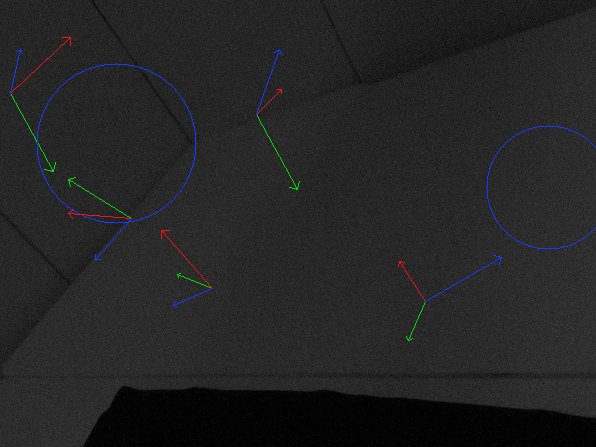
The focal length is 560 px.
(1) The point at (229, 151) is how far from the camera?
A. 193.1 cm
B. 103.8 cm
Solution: B. 103.8 cm
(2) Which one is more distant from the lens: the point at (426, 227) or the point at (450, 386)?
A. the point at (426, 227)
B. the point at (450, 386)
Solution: A. the point at (426, 227)
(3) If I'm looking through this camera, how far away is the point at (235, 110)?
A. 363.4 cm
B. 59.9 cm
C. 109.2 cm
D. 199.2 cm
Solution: C. 109.2 cm
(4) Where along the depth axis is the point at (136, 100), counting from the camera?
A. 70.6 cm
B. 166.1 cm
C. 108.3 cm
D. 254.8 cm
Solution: C. 108.3 cm
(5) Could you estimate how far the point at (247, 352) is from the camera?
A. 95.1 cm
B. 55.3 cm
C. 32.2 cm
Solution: B. 55.3 cm
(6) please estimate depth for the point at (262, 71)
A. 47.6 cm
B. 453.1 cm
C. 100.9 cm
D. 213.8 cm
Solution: C. 100.9 cm
